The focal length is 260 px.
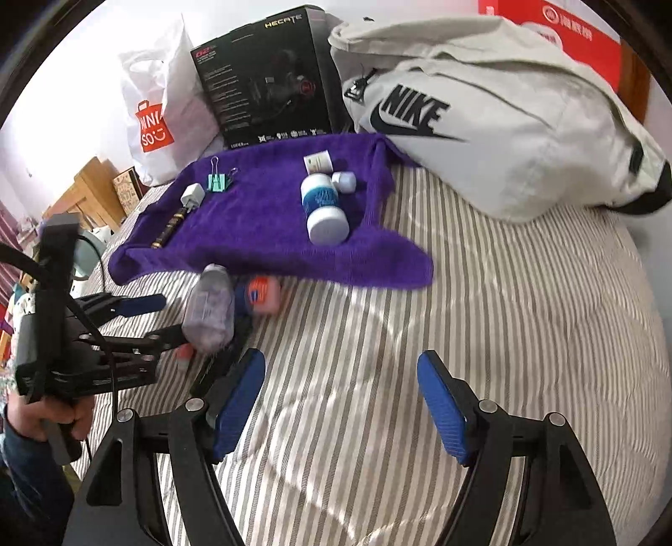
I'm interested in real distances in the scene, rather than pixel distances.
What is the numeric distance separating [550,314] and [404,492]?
17.9 centimetres

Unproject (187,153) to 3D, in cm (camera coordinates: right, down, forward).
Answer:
(-27.8, -22.8, 39.2)

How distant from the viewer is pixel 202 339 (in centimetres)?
17.3

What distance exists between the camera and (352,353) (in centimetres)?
18.0

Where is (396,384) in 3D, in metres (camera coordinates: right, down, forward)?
(0.041, 0.075, 0.161)

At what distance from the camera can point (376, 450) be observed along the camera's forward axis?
135 mm

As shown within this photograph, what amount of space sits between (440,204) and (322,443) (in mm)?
246

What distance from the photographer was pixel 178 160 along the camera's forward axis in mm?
394

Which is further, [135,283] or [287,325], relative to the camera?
[135,283]

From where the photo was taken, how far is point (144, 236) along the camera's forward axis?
0.969ft

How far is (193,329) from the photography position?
16.8 cm

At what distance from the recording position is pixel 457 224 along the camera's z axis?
23.5cm

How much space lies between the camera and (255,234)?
0.271 m

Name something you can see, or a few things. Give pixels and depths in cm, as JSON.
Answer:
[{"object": "white shopping bag", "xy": [158, 109], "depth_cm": 29.6}, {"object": "striped bedcover", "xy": [505, 336], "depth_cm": 16.2}, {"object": "small white cap", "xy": [345, 181], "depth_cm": 26.7}, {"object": "black headset box", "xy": [268, 79], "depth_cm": 31.0}, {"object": "grey Nike bag", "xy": [484, 117], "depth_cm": 16.7}]

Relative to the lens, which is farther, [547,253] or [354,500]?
[547,253]

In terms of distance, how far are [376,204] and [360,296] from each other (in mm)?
81

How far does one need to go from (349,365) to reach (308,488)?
0.309 ft

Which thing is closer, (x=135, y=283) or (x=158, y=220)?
(x=135, y=283)
